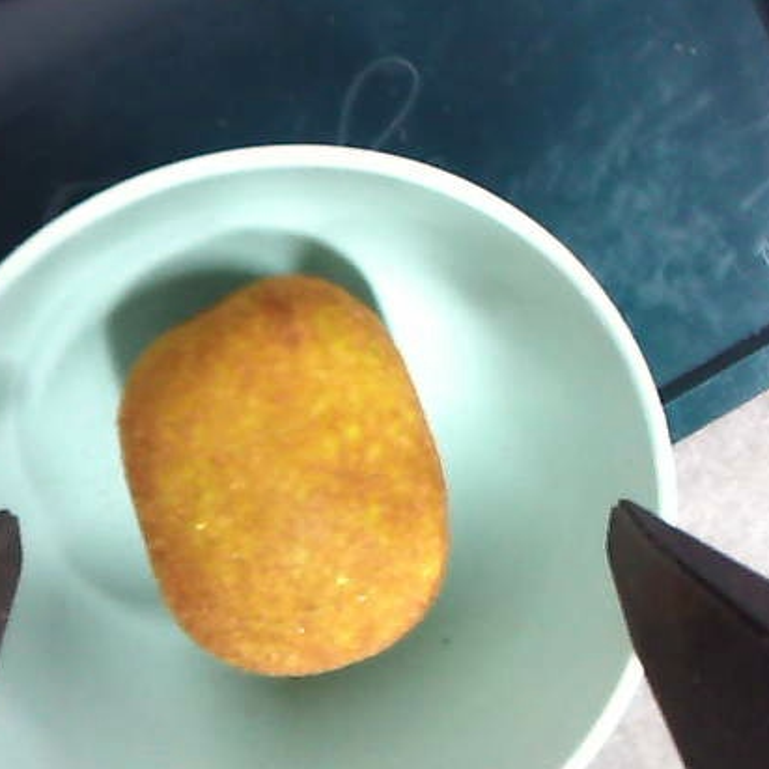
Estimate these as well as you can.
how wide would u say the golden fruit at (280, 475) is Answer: 5 cm.
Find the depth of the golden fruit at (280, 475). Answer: 14 cm.
